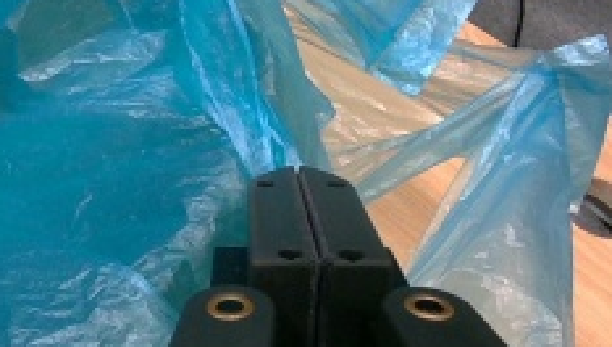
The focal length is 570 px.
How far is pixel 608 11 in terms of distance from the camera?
162.8 cm

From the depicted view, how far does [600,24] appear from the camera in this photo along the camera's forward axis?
158.5cm

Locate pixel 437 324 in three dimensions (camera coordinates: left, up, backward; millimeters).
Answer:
(-15, -18, -70)

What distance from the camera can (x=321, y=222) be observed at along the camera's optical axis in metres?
0.090

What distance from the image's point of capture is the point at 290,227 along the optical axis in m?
0.087

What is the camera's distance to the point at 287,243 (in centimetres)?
8.2

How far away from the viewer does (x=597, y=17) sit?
63.24 inches

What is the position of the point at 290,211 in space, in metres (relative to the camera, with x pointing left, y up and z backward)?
(0.003, -0.006, -0.092)

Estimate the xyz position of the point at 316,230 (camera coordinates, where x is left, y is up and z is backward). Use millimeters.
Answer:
(-1, -9, -88)

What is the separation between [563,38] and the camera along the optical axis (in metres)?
1.531

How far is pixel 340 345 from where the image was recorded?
0.261 ft

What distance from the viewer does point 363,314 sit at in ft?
0.260
